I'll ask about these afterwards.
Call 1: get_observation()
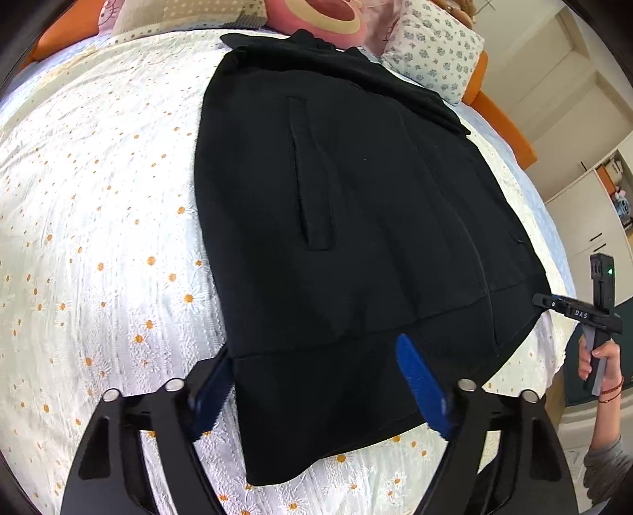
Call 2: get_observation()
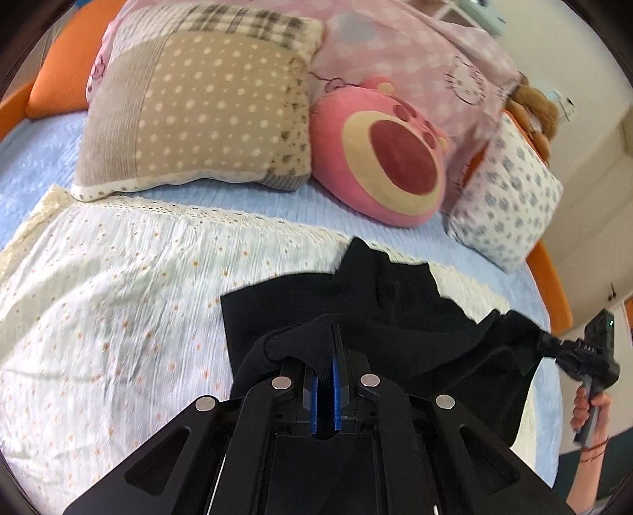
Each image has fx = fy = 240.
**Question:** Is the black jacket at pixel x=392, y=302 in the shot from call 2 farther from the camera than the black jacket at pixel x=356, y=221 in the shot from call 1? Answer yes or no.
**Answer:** Yes

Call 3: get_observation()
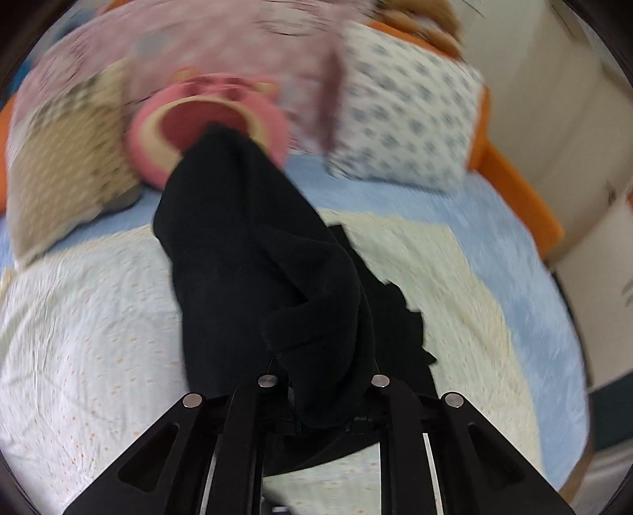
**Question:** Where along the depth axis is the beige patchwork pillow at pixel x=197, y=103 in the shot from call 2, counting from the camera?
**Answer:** 21.9 cm

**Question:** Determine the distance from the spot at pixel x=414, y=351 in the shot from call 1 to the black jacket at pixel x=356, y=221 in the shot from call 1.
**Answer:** 9.4 cm

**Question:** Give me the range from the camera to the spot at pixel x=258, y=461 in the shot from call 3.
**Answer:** 4.7 cm

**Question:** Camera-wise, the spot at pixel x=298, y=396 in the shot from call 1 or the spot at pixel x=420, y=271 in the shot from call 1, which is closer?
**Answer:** The spot at pixel x=298, y=396 in the shot from call 1

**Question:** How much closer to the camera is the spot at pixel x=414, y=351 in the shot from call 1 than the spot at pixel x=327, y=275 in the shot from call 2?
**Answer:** 23.5 cm

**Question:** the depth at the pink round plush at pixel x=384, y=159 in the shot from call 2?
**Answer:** 35.5 cm

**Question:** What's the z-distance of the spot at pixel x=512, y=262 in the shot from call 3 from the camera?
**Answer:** 48.3 cm

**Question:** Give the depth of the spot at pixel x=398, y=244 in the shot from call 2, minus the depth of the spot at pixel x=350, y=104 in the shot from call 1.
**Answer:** 24.7 cm

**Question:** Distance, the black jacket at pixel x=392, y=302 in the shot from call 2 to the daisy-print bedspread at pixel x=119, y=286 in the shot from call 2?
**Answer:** 35.6 cm

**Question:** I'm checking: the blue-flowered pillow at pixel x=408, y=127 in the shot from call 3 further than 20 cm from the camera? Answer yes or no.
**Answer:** Yes

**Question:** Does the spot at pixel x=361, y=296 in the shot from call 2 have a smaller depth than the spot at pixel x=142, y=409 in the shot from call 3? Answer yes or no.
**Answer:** No

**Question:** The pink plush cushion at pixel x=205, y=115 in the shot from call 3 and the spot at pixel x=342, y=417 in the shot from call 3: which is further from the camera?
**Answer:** The pink plush cushion at pixel x=205, y=115 in the shot from call 3

